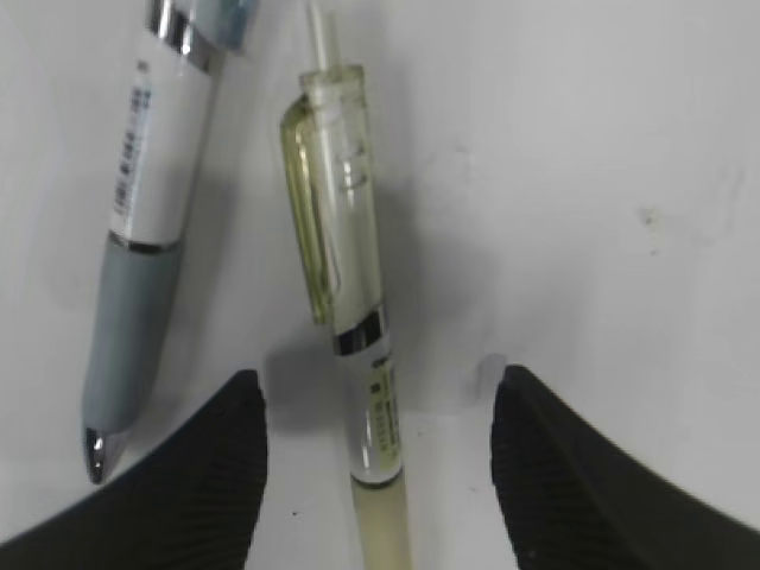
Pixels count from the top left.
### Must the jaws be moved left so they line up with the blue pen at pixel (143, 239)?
Yes.

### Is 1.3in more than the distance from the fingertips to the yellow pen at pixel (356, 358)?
Yes.

